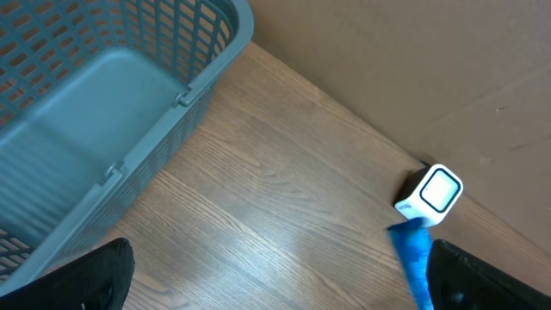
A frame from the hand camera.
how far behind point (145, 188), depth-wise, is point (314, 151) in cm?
12.9
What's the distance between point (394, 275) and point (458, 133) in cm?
33.4
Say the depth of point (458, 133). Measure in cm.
59.8
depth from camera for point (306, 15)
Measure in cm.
57.5
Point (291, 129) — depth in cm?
63.7
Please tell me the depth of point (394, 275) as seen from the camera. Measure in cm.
60.0
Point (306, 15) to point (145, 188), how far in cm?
46.4
